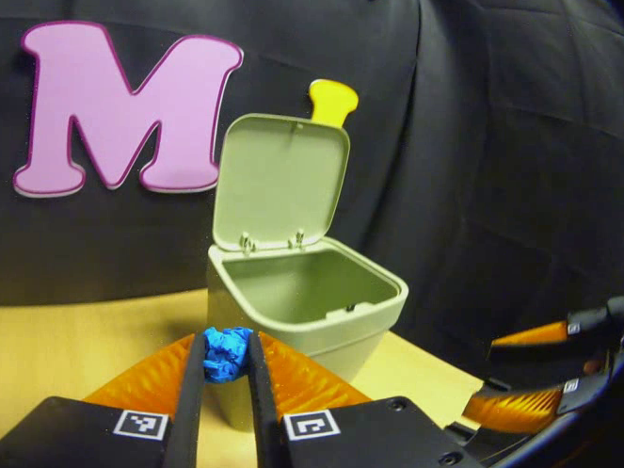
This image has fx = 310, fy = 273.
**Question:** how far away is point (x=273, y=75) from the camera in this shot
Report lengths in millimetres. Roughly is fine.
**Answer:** about 469 millimeters

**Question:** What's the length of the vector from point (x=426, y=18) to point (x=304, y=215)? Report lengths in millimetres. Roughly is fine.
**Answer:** about 900 millimeters

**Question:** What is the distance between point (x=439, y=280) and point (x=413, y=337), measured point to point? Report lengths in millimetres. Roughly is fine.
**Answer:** about 262 millimeters

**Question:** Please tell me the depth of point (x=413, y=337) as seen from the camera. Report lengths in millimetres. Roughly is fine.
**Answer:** about 1014 millimeters

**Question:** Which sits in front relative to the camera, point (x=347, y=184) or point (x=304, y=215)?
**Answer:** point (x=304, y=215)

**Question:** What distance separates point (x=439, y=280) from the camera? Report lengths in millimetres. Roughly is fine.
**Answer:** about 940 millimeters

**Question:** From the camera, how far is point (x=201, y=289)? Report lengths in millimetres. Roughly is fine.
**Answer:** about 683 millimeters

